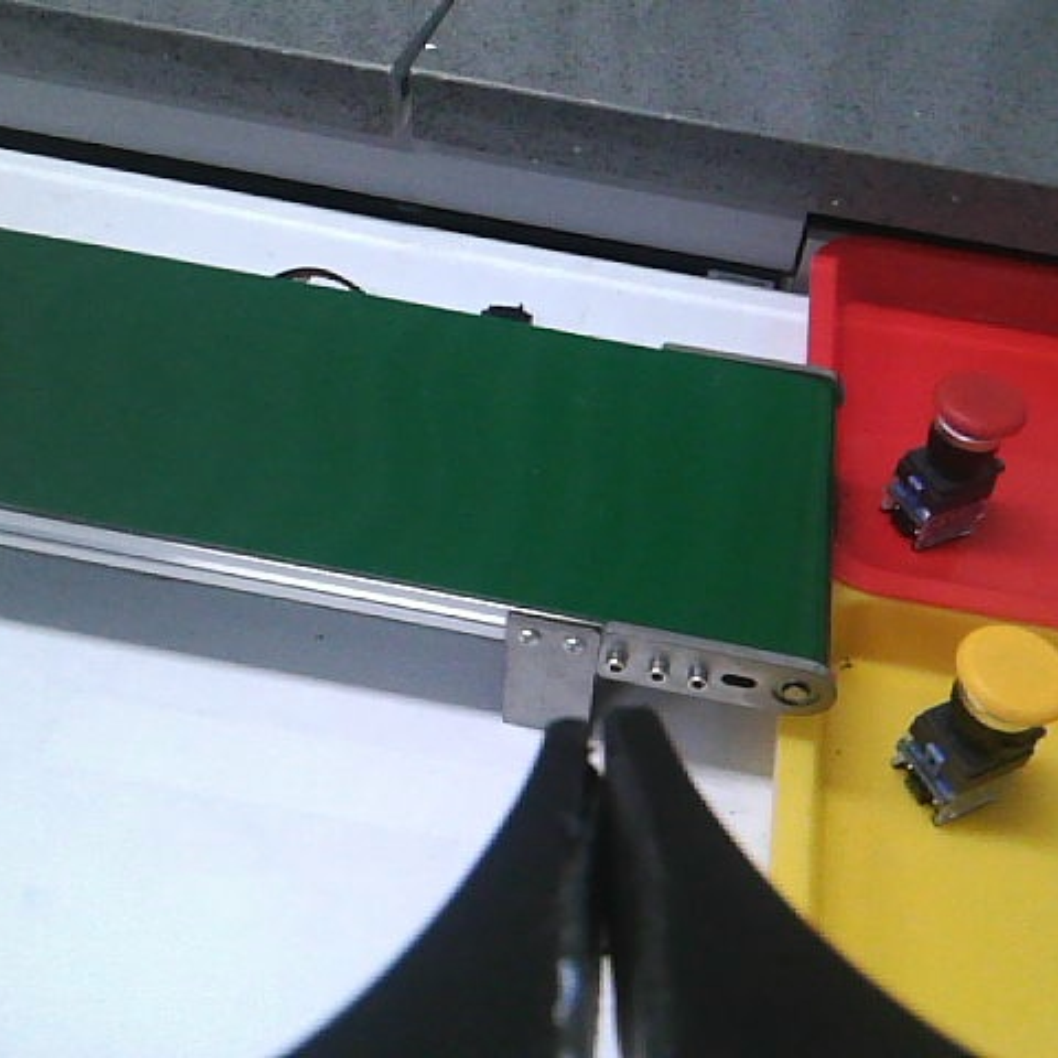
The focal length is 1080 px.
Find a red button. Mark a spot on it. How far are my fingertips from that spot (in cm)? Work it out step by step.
Where the fingertips would meet: at (620, 801), depth ≈ 11.7 cm
Red button: at (979, 406), depth ≈ 44.4 cm
Ahead = object depth − fingertip depth = 44.4 − 11.7 = 32.7 cm
Right of the fingertips ≈ 15.5 cm
Down from the fingertips ≈ -7.1 cm
Total distance = √(ahead² + right² + down²) = √(32.7² + 15.5² + (-7.1)²) = 36.9 cm
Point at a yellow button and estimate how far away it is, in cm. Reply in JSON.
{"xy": [1012, 677], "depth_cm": 35.5}
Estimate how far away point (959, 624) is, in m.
0.43
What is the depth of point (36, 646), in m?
0.42
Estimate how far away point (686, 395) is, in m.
0.45
